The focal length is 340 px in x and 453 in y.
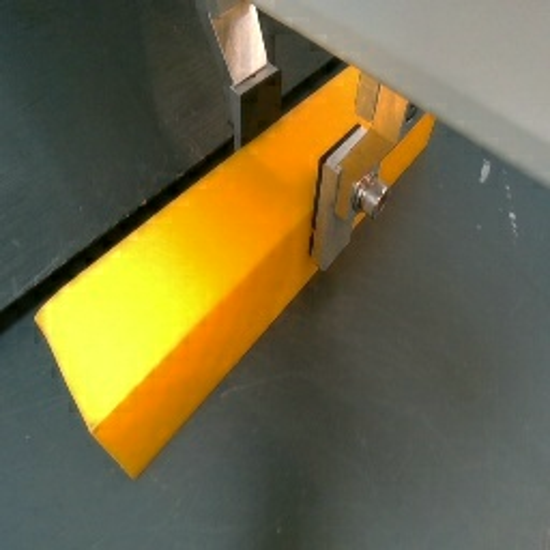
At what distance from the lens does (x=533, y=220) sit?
16.9cm

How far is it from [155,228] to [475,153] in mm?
186

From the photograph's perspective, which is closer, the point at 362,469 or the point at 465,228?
the point at 362,469

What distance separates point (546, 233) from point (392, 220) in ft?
0.25

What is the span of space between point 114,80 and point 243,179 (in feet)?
0.28

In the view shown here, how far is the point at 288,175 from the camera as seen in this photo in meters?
0.13

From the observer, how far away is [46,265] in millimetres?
145

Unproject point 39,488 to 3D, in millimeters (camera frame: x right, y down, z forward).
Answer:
(-76, 53, 111)

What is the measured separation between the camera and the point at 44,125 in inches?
5.70

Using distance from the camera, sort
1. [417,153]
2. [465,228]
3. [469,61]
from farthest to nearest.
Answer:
1. [417,153]
2. [465,228]
3. [469,61]

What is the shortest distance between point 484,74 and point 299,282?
0.10 meters

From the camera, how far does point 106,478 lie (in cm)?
11.2

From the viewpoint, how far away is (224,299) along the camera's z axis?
0.10m

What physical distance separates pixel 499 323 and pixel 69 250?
188 mm

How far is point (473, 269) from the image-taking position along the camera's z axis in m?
0.15

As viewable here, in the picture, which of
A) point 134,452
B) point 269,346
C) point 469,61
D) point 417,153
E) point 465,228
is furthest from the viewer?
point 417,153

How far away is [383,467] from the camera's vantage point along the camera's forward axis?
0.11 metres

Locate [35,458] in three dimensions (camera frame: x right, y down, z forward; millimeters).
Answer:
(-81, 47, 116)

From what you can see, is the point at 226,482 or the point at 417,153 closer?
the point at 226,482

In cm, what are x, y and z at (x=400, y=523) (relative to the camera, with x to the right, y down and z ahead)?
(4.1, 5.8, 10.5)

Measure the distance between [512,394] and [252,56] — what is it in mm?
136

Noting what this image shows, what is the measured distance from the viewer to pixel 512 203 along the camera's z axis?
0.574ft
